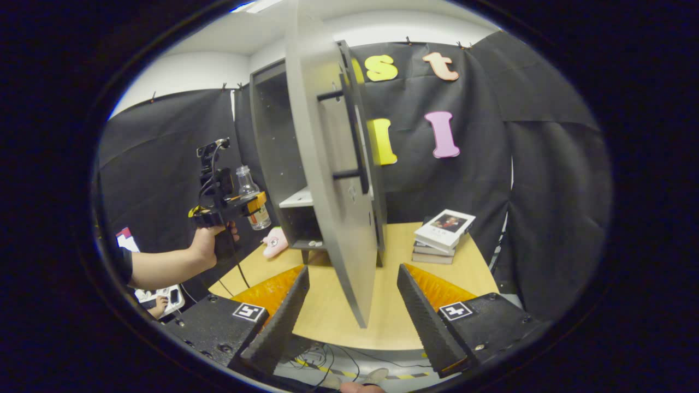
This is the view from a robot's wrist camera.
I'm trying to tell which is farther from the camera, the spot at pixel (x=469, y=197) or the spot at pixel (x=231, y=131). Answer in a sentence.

I think the spot at pixel (x=231, y=131).

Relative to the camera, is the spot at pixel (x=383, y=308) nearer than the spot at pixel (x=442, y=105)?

Yes.

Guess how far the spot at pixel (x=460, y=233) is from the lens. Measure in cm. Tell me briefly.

Maybe 52.6 cm.

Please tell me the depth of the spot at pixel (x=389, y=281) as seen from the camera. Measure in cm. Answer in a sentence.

It's roughly 55.1 cm from the lens.

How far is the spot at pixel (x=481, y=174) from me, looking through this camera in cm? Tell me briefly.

About 76.7 cm from the camera.

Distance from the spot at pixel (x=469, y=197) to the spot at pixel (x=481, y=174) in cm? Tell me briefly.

About 16.8 cm apart.

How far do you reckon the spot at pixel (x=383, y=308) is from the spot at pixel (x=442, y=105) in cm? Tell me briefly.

approx 111.5 cm

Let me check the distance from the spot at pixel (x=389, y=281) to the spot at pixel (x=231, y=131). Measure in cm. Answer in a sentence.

I'd say 151.9 cm.

